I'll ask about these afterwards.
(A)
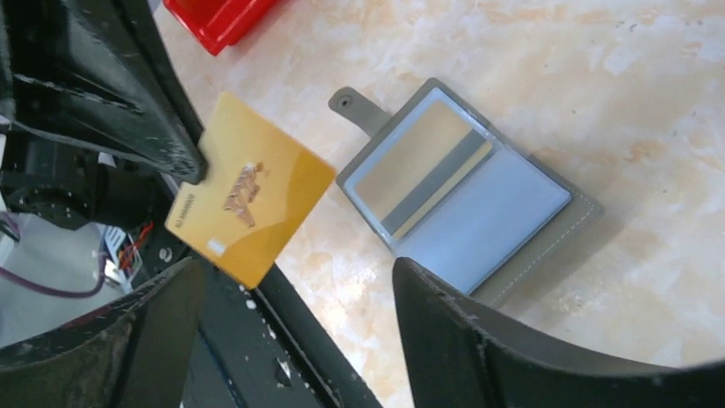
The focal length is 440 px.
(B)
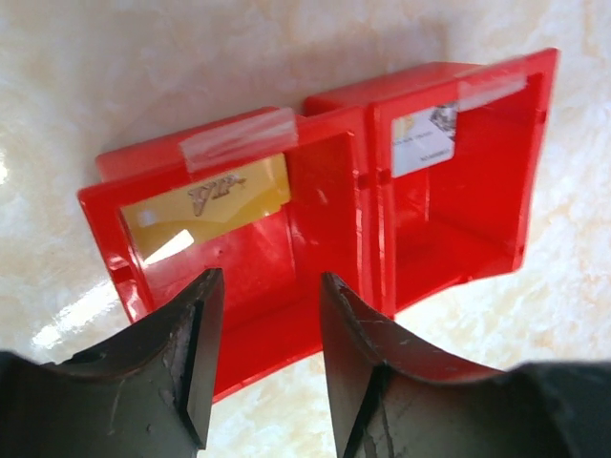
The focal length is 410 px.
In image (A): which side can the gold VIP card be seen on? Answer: left
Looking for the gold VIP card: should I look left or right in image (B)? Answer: left
